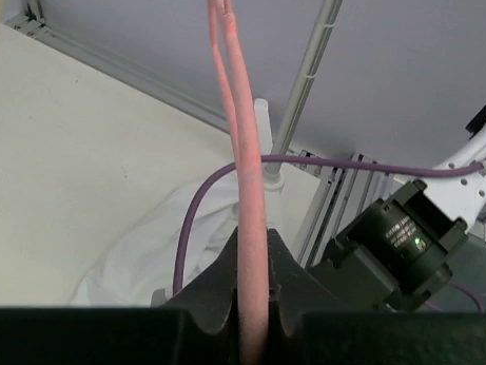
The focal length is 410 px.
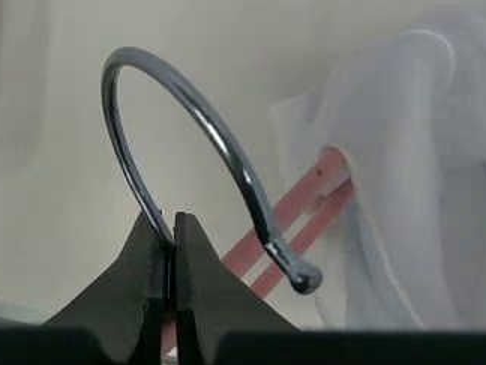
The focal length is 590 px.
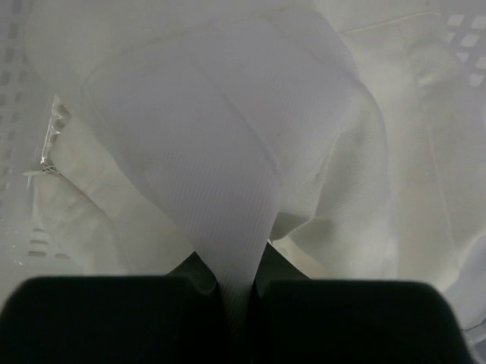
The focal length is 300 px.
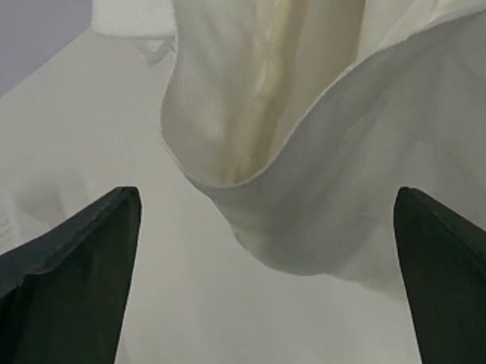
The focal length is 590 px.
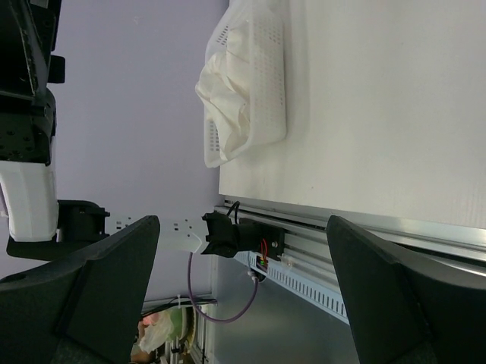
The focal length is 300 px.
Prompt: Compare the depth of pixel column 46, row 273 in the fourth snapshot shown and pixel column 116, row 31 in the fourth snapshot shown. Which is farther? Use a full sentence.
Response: Of the two, pixel column 46, row 273 in the fourth snapshot shown and pixel column 116, row 31 in the fourth snapshot shown, the farther is pixel column 116, row 31 in the fourth snapshot shown.

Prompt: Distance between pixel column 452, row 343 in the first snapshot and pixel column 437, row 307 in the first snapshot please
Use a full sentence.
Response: The real-world distance between pixel column 452, row 343 in the first snapshot and pixel column 437, row 307 in the first snapshot is approximately 71.0 centimetres.

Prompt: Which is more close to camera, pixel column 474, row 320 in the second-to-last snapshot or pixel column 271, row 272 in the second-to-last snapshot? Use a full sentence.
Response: Comparing pixel column 474, row 320 in the second-to-last snapshot with pixel column 271, row 272 in the second-to-last snapshot, the nearer to the camera is pixel column 474, row 320 in the second-to-last snapshot.

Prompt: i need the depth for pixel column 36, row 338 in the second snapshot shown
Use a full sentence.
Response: The estimated depth of pixel column 36, row 338 in the second snapshot shown from the camera is 3.4 centimetres.

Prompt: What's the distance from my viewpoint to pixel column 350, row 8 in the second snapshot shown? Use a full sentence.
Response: Pixel column 350, row 8 in the second snapshot shown sits 47.3 centimetres from the camera.

